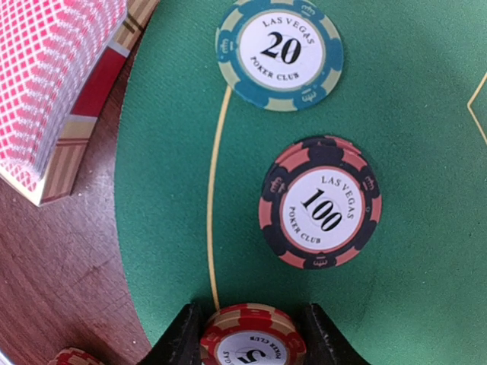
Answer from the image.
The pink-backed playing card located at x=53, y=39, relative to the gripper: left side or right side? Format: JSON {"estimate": "left"}
